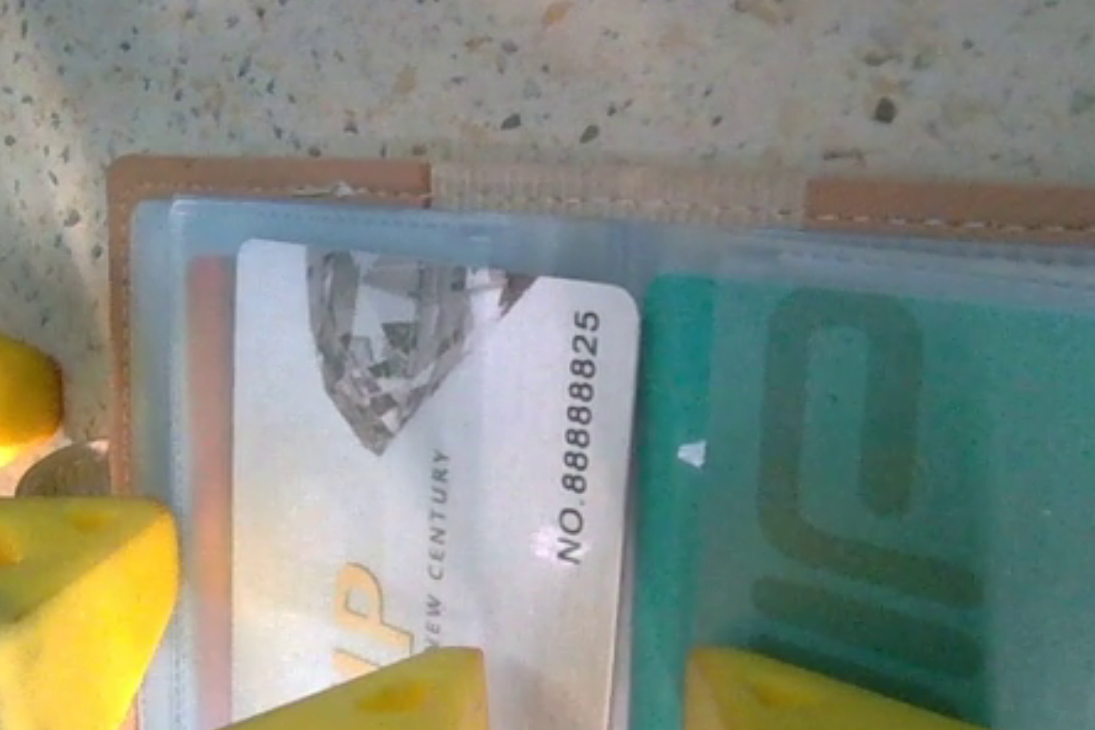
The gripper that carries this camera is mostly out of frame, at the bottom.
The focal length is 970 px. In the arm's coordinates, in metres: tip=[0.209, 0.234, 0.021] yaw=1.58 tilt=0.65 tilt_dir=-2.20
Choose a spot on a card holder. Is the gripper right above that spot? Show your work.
Card holder: pixel (963, 200)
Spot straight below the gripper: (596, 688)
Gap right in the picture ≈ 0.031 m
Gap up in the picture ≈ 0.047 m
Picture right, in the arm's axes = (cos(yaw), sin(yaw)) = (cos(1.58), sin(1.58)) = (-0.009, 1.000)
Picture up, in the arm's axes = (-sin(yaw), cos(yaw)) = (-1.000, -0.009)
Move = gap right × picture right + gap up × picture up = 0.031 × (-0.009, 1.000) + 0.047 × (-1.000, -0.009) = (-0.047, 0.031) m
Target = tip + move = (0.209, 0.234) + (-0.047, 0.031) = (0.162, 0.265) m
Length of the move = √((-0.047)² + 0.031²) = 0.056 m
Lined up (within 0.02 m)? 0.056 ≥ 0.02, so no
